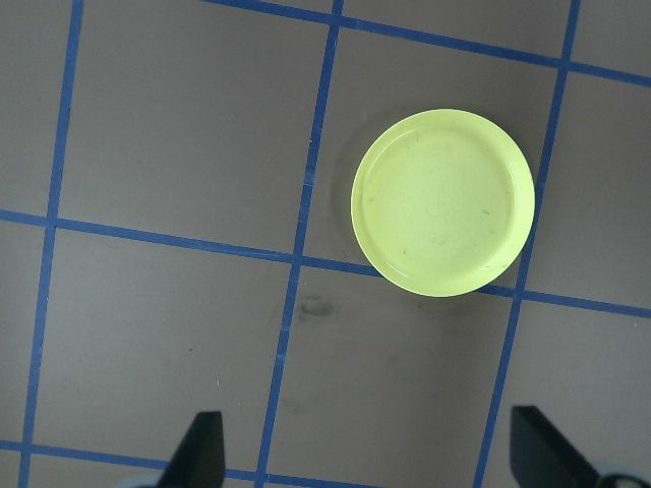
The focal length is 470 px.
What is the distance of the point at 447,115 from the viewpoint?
0.46m

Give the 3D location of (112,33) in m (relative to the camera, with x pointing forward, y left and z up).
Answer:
(0.444, 0.206, 0.199)

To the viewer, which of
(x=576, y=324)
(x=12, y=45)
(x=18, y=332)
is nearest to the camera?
(x=12, y=45)

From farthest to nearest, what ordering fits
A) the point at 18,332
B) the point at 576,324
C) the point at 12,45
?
the point at 576,324
the point at 18,332
the point at 12,45

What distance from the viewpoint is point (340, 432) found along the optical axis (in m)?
0.50

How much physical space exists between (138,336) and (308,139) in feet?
0.86

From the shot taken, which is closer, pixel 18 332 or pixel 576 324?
pixel 18 332

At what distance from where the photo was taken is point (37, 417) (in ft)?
1.58

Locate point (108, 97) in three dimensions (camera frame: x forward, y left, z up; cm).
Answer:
(45.0, 21.2, 14.0)

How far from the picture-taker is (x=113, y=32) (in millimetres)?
444

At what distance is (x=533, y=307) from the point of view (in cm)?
49.9

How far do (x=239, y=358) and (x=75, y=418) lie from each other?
18.0cm

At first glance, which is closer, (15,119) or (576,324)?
(15,119)

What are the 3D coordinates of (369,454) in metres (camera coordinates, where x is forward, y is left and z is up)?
(0.507, -0.043, -0.228)

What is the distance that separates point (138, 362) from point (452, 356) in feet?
1.07

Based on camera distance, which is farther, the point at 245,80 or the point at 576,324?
the point at 576,324

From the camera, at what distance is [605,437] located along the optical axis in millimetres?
521

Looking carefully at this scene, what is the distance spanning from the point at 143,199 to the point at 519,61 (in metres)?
0.40

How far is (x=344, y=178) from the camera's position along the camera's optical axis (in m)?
0.47

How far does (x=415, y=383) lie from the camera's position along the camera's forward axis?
0.50 meters

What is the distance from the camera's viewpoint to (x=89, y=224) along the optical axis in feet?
1.52

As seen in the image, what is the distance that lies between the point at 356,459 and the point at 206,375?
0.603ft

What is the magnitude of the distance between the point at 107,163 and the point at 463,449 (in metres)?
0.48
